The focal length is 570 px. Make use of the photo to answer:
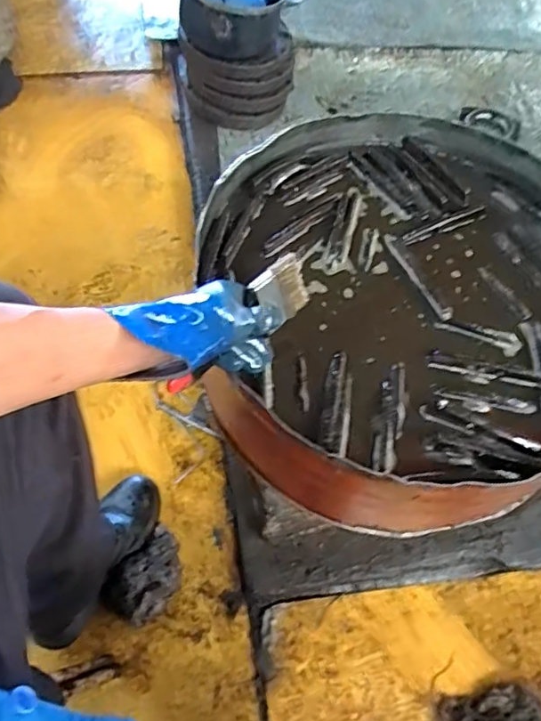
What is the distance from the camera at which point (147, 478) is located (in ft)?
3.125

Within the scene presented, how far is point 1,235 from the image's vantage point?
121.5cm

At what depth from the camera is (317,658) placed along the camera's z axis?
87.1 cm

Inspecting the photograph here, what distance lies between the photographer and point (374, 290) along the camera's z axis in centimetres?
76.6

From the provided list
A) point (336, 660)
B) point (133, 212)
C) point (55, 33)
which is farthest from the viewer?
point (55, 33)

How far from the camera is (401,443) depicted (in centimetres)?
65.3

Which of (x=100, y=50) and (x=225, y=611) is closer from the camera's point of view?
(x=225, y=611)

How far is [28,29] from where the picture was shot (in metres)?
1.409

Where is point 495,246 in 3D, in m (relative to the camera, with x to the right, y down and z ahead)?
(0.320, -0.162, 0.815)

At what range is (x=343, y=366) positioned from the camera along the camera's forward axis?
69.5 cm

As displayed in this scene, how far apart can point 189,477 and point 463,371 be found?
1.678 ft

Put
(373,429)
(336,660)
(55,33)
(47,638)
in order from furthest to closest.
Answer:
(55,33) → (336,660) → (47,638) → (373,429)

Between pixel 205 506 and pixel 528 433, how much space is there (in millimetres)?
536

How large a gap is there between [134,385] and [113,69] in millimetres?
896

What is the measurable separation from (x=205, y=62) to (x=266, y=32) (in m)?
0.146

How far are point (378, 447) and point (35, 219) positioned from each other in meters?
0.955

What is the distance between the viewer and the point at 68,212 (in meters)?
1.252

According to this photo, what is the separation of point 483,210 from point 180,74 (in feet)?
3.120

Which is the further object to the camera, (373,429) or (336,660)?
(336,660)

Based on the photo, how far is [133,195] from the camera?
1285mm

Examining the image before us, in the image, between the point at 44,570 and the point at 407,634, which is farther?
the point at 407,634

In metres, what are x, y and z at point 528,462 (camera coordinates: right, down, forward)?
(0.287, 0.114, 0.637)

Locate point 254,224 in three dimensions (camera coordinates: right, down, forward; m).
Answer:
(-0.023, -0.191, 0.810)
